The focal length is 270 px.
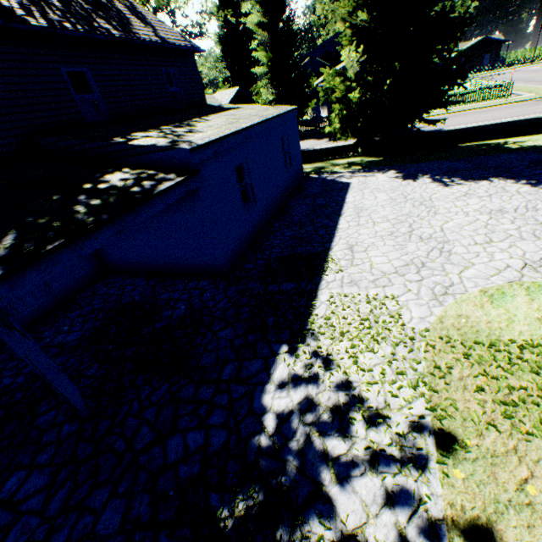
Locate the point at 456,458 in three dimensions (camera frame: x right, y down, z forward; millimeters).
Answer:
(2254, 2285, 3301)

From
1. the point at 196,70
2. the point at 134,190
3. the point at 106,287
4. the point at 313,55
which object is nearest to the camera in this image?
the point at 134,190

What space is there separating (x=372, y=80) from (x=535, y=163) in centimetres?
802

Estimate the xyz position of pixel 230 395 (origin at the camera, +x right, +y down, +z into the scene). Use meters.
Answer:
(-0.69, 2.11, 4.62)

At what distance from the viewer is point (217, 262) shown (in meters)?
7.88

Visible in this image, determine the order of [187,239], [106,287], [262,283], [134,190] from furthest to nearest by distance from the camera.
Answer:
[106,287] > [187,239] > [262,283] > [134,190]

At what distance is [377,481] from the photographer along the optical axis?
326 centimetres

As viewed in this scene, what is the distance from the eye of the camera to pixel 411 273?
252 inches

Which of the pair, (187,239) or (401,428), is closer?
(401,428)

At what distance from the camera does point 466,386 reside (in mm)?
3994

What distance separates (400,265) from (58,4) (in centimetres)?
1387

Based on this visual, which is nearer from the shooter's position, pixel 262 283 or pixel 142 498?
pixel 142 498

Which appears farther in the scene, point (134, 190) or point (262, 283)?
point (262, 283)

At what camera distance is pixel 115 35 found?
9695 millimetres

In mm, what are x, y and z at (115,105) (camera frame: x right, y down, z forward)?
(-5757, -6133, 10039)

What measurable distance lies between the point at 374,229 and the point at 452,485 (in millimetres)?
6804

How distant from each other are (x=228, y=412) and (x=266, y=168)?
350 inches

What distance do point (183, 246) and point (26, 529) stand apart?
6061mm

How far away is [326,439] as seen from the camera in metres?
3.76

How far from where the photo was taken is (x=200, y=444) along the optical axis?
158 inches

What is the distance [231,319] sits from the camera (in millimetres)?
6258

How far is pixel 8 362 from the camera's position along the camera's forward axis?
652 centimetres

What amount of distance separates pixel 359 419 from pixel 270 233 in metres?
7.07
